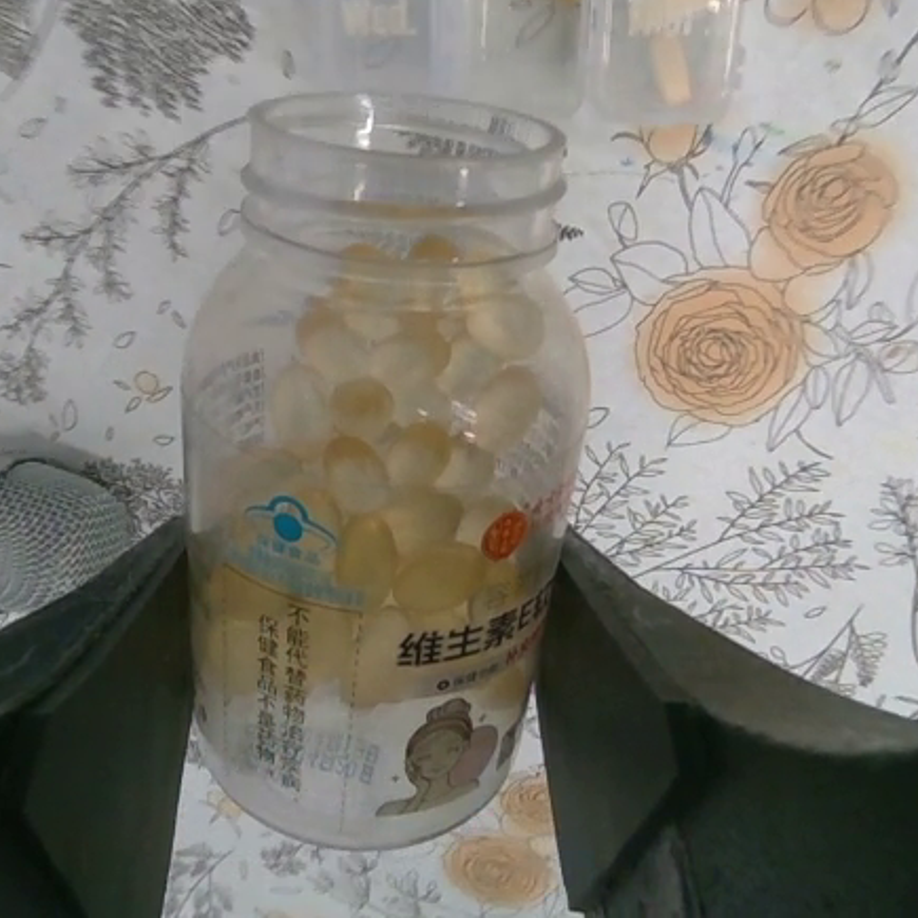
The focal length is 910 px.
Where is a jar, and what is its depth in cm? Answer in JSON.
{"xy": [385, 359], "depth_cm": 9.4}
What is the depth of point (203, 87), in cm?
22.5
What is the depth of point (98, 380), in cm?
27.4
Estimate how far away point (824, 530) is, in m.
0.238
